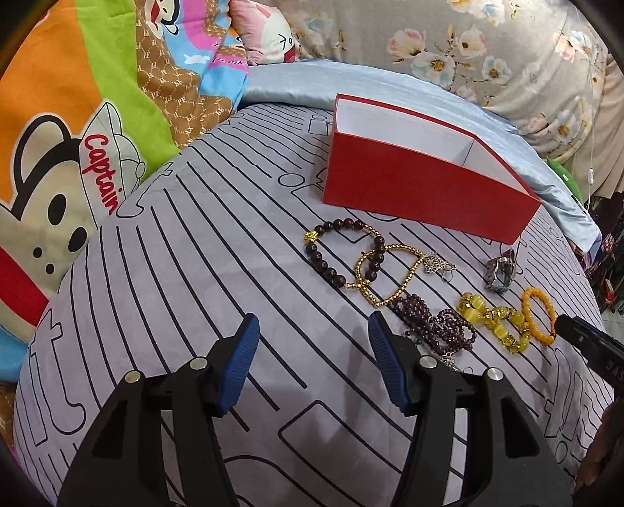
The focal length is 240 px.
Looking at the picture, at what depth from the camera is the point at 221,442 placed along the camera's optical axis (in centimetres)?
8.2

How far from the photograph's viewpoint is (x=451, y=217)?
0.196 meters

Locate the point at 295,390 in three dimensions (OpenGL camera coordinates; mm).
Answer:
(-9, -69, -107)

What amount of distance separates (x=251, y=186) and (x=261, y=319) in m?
0.128

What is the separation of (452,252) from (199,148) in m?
0.300

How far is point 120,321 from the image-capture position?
0.111 meters

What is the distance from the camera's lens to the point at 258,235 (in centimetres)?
17.2

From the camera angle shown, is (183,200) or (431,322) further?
(183,200)

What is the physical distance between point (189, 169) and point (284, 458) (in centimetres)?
26.1

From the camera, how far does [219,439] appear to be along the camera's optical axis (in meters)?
0.083

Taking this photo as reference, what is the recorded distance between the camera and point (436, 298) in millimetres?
154

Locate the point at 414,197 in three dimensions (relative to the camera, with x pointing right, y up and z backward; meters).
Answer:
(0.087, 0.047, -0.186)

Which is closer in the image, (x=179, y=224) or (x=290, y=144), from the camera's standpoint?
(x=179, y=224)

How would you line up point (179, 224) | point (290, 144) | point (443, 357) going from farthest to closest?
1. point (290, 144)
2. point (179, 224)
3. point (443, 357)

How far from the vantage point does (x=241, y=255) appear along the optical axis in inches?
6.25

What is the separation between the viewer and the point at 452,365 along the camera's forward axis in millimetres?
120

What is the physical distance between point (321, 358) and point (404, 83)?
1.109 meters

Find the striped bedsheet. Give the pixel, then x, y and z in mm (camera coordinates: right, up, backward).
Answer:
[163, 296], at (-93, -27, -129)
